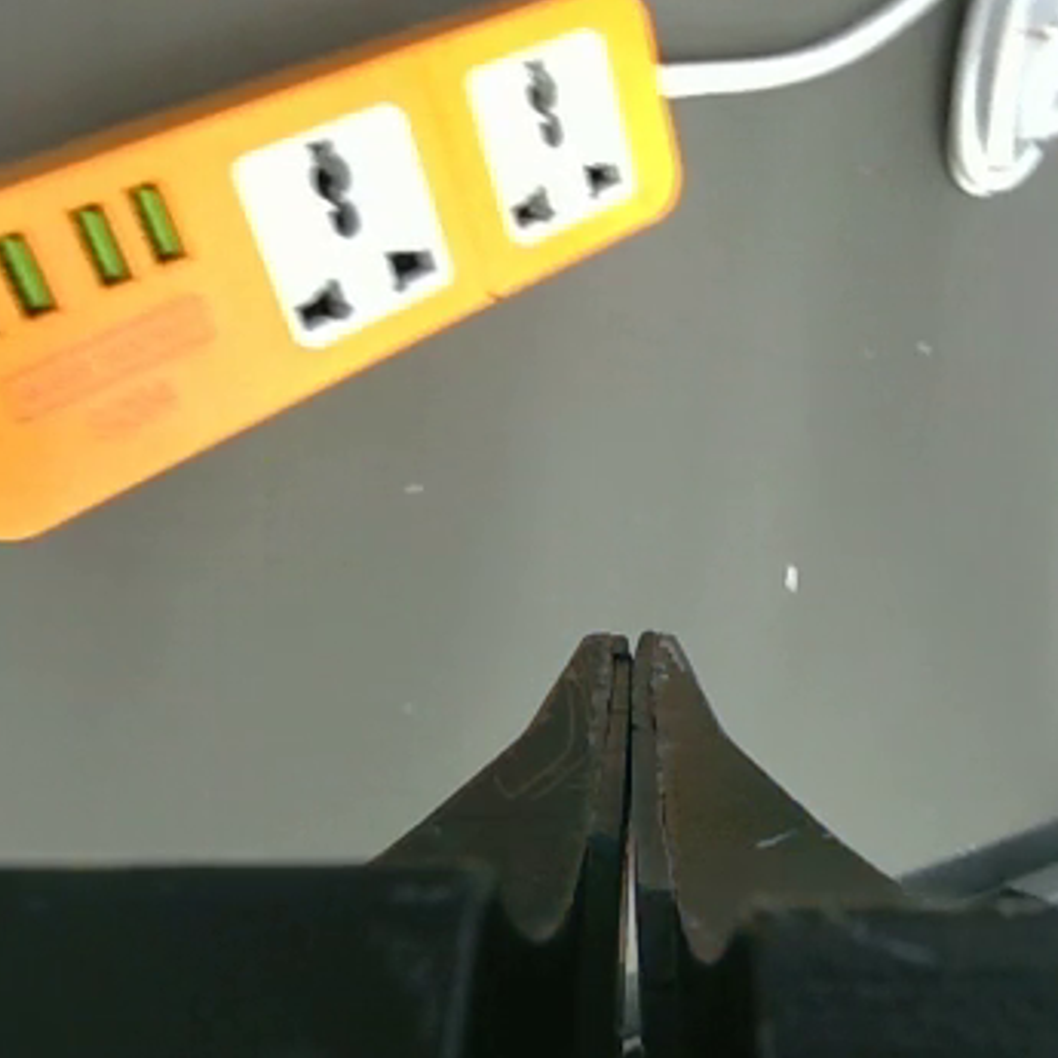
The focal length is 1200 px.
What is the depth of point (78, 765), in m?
0.227
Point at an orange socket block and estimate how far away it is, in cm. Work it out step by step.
Pixel: (44, 329)
Edge pixels: (203, 103), (301, 397)
Size in pixels = √((301 − 203)² + (397 − 103)²) = 310 px
True size ≈ 4.9 cm
Distance = focal length × true size ÷ size in pixels = 1200 × 4.9 ÷ 310 = 19.0 cm
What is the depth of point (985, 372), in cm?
41.6
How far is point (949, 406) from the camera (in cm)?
40.5
